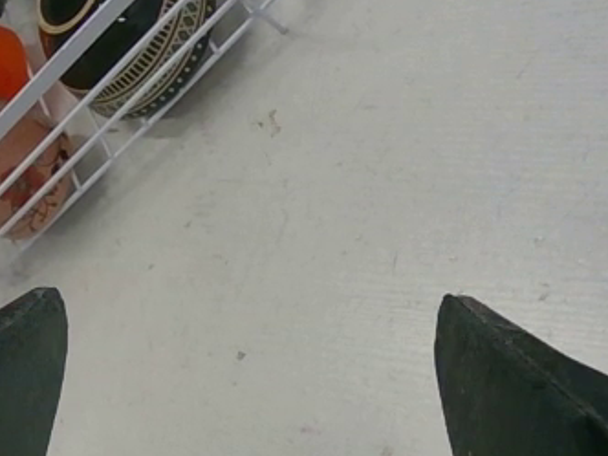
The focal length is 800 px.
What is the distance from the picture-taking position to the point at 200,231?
17.45 inches

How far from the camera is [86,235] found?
1.610 ft

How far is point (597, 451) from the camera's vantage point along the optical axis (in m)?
0.081

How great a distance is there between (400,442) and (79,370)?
0.680 ft

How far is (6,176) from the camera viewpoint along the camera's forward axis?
44.3 centimetres

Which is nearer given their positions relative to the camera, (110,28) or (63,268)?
(110,28)

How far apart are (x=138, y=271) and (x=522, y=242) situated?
223 millimetres

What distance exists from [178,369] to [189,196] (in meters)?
0.098

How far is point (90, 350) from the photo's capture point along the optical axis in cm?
46.4

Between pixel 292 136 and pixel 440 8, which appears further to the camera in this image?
pixel 292 136

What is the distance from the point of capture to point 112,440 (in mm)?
439

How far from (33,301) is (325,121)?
0.978 ft

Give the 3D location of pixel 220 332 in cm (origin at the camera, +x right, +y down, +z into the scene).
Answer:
(-4.4, 5.5, 41.9)

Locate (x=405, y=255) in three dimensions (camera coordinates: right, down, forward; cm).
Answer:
(4.7, 1.3, 37.5)

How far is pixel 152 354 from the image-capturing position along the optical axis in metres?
0.439

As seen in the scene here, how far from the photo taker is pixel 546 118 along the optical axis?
0.356 m

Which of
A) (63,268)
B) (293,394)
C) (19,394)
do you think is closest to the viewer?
(19,394)

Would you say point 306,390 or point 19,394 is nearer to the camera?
point 19,394

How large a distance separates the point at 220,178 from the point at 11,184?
12.0 centimetres

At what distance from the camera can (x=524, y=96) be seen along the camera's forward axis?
1.194 ft

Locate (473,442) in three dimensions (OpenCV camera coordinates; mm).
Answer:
(26, 33, 126)

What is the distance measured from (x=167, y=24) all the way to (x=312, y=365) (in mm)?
192

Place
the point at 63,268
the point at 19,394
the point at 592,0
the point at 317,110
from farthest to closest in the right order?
the point at 63,268 → the point at 317,110 → the point at 592,0 → the point at 19,394
